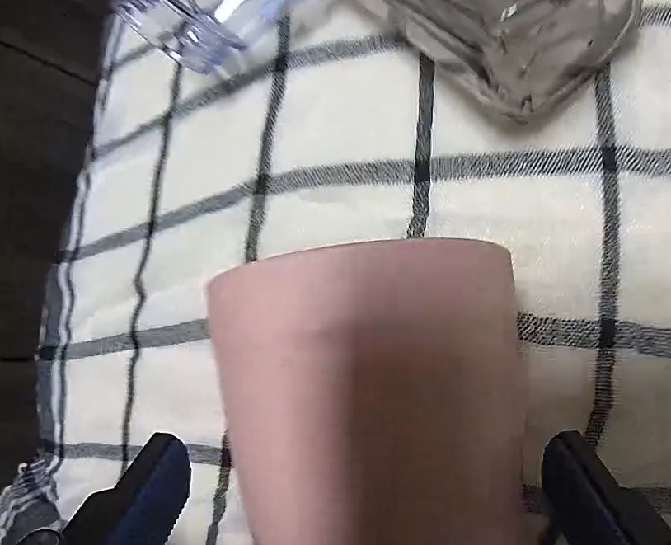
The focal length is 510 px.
### How distant is the spot at pixel 162,17 from the spot at pixel 282,5? [mm] Leave out the unit.
51

### In three-dimensional space, how far apart are the spot at pixel 465,265 and the spot at pixel 30,112? [mm] Leave out the unit.
682

### What's the distance to the spot at pixel 465,265 from the camera position? [mm] Leave out the unit.
96

### How far is the spot at pixel 582,321 from me, looking through this camera? [mm] Leave out the unit.
133

